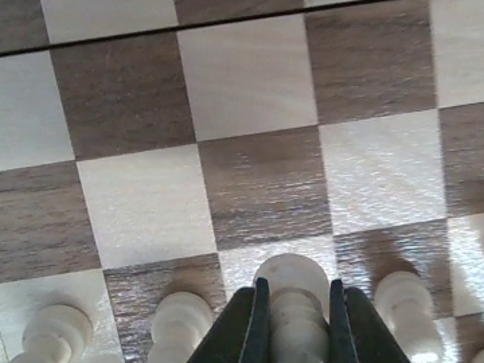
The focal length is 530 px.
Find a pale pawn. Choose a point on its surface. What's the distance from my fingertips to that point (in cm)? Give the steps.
Where the fingertips would meet: at (302, 314), depth ≈ 9.6 cm
Pale pawn: at (402, 297), depth ≈ 13.5 cm
Forward = object depth - fingertip depth = 13.5 - 9.6 = 3.9 cm
Right of the fingertips ≈ 2.6 cm
Down from the fingertips ≈ 0.9 cm
Total distance = sqrt(forward^2 + right^2 + down^2) = sqrt(3.9^2 + 2.6^2 + 0.9^2) = 4.8 cm
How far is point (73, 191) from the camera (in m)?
0.132
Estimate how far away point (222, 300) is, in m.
0.141
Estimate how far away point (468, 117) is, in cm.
13.4
